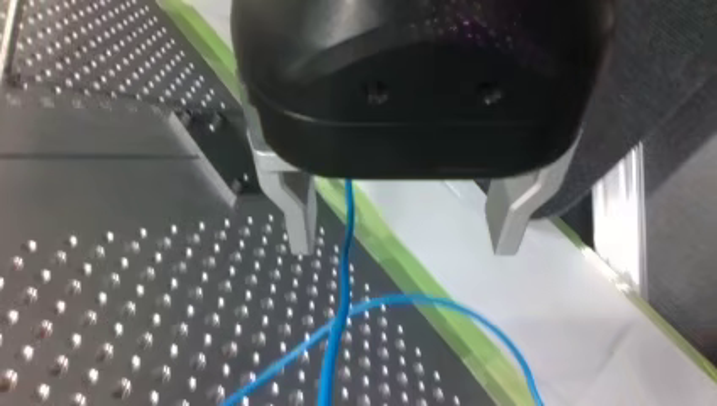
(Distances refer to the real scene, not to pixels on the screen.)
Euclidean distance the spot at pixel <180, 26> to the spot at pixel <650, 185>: 74.2 centimetres.
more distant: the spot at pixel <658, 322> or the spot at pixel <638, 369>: The spot at pixel <658, 322>.
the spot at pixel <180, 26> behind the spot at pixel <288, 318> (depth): 22.6 centimetres.
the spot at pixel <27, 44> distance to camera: 38.3 centimetres.
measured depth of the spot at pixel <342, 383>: 30.6 centimetres.
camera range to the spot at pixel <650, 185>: 84.5 centimetres.
